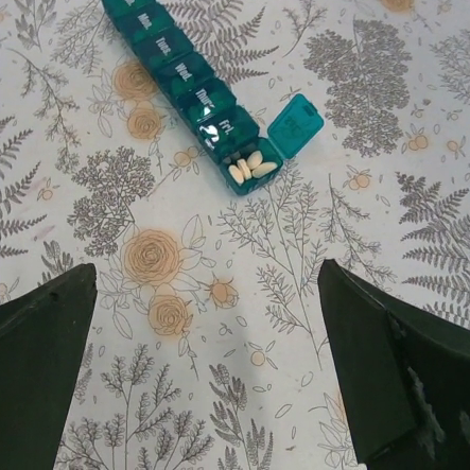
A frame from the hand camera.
How far ahead along the tool axis is the strip at (191, 79) from the TCP? Use a full sentence.
The approach-axis offset between the TCP and the strip at (191, 79) is 0.196 m.
Relative to my gripper, is the strip at (191, 79) on the left or the right? Use a full sentence.
Horizontally, the strip at (191, 79) is offset from the gripper to the left.
